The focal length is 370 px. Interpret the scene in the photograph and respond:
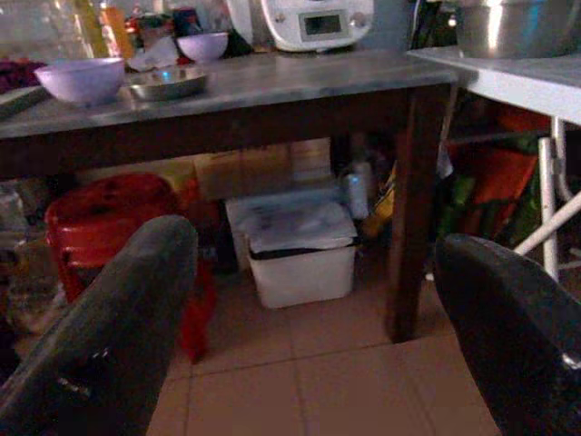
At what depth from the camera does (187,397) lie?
97.0 cm

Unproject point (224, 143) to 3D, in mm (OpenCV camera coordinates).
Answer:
(-121, -127, 648)

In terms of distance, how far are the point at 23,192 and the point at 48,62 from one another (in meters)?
0.377

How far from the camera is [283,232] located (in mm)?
1110

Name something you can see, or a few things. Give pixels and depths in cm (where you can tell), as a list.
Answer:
- large steel bowl (513, 25): 64.0 cm
- white appliance (313, 22): 93.0 cm
- white lidded bin (300, 255): 107.4 cm
- shallow metal dish (168, 84)
- red plastic stool (110, 219): 85.1 cm
- lilac bowl (80, 79)

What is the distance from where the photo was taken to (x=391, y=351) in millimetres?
1016

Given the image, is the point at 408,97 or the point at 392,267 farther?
the point at 392,267

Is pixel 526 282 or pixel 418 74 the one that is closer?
pixel 526 282

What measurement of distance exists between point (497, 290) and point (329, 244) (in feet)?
3.279

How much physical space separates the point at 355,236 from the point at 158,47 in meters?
0.763

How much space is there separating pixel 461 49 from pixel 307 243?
1.988 ft

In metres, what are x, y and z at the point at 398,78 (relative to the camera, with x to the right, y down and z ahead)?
(0.177, -0.234, 0.625)

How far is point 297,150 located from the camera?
3.913ft

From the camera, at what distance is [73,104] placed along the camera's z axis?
25.36 inches

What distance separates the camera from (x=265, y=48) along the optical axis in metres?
1.113

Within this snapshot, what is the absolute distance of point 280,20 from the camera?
931 millimetres

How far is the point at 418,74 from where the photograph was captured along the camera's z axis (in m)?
0.637

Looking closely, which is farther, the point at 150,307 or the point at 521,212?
the point at 521,212
